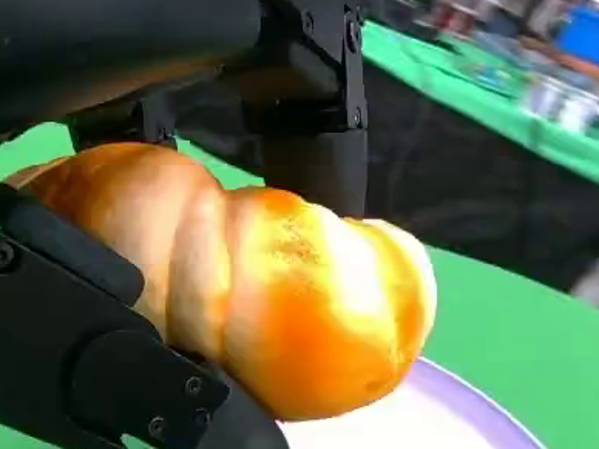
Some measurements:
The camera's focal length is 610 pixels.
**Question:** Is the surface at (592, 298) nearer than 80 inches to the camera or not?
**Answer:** yes

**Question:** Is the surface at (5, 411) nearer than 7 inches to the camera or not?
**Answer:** yes

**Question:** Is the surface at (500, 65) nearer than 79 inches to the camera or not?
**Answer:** yes

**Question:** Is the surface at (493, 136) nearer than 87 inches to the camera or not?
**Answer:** yes

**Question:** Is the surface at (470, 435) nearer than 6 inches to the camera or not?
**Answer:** no

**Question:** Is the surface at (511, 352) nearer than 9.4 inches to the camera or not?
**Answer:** no

